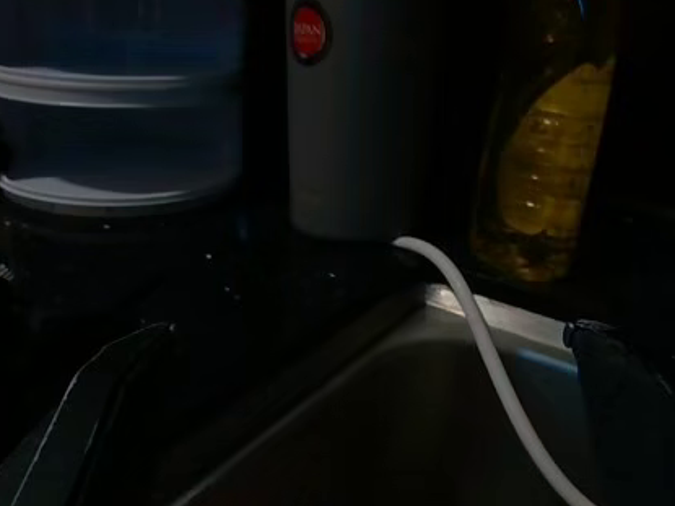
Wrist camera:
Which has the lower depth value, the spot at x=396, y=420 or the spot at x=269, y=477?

The spot at x=269, y=477.

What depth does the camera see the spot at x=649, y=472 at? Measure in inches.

About 3.3in.

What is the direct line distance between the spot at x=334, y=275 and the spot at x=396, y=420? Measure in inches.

About 4.3in.

